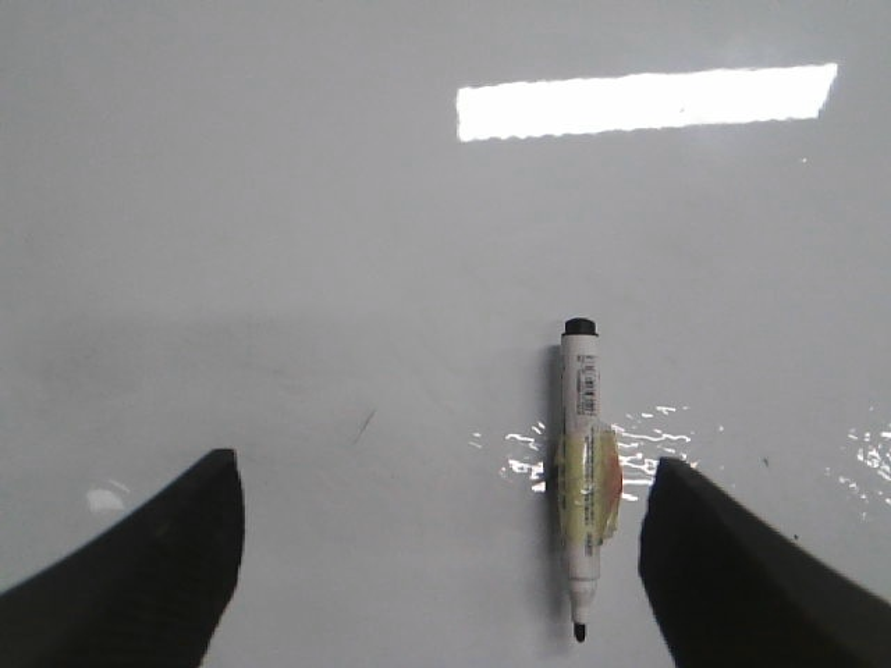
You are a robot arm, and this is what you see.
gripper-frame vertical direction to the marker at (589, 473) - down
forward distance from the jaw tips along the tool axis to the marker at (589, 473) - 0.143 m
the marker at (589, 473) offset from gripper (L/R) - 0.061 m to the right
